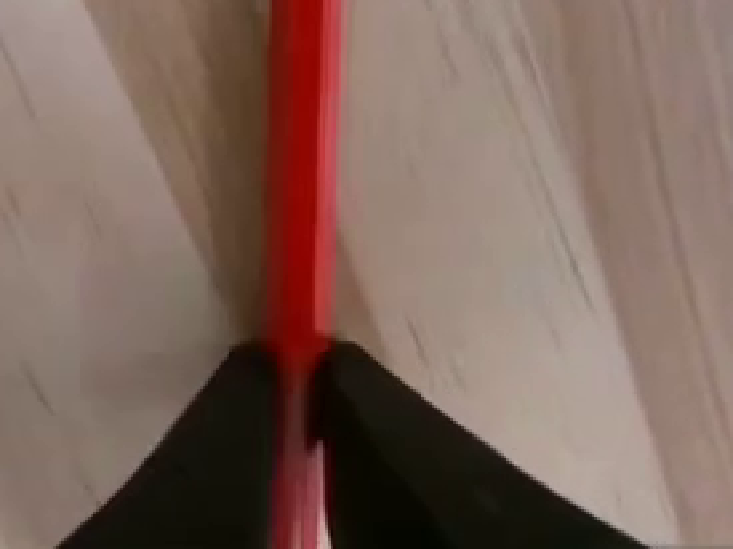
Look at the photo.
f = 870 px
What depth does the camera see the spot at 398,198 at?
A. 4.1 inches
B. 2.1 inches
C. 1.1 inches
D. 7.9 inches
A. 4.1 inches

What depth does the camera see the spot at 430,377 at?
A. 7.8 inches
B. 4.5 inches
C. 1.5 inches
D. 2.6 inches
B. 4.5 inches

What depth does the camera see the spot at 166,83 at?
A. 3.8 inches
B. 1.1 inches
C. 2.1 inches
A. 3.8 inches

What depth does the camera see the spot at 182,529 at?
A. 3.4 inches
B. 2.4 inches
B. 2.4 inches

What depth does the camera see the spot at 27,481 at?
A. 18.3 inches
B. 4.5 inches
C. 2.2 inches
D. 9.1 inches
B. 4.5 inches

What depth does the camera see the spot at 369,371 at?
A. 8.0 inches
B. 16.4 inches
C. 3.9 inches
C. 3.9 inches

